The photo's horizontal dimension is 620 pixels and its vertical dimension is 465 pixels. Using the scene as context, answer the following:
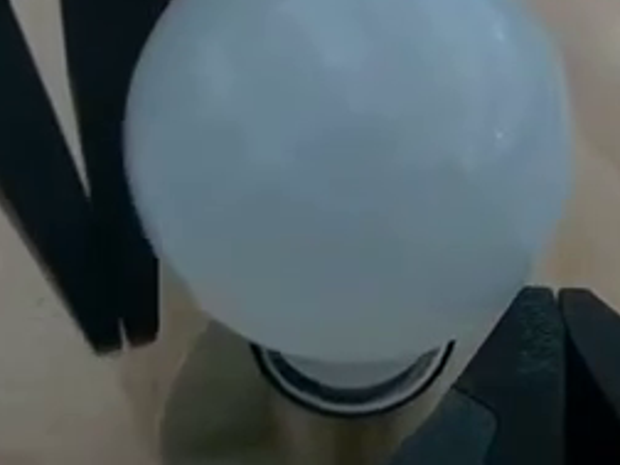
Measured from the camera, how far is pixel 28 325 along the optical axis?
9.94 inches

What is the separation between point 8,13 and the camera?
12.1cm

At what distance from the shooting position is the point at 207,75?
10.1cm

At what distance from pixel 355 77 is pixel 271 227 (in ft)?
0.069

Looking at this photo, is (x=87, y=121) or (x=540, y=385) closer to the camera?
(x=540, y=385)

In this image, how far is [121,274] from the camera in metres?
0.121

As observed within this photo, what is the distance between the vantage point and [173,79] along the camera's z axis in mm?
103

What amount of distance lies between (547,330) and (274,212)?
1.41 inches

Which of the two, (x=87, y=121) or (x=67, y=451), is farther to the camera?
(x=67, y=451)

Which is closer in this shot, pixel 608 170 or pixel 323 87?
pixel 323 87

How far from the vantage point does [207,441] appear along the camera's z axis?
0.757ft

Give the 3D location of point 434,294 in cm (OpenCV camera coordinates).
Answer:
(1.6, 0.8, 10.4)

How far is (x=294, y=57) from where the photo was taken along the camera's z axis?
9.8cm

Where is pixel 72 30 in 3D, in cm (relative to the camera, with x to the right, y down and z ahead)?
(-3.3, -2.9, 12.3)

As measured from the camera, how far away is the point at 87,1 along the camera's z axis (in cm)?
12.4

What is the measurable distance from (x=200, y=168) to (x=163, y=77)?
0.041ft

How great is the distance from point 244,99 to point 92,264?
0.117 ft

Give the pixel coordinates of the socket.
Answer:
(350,377)
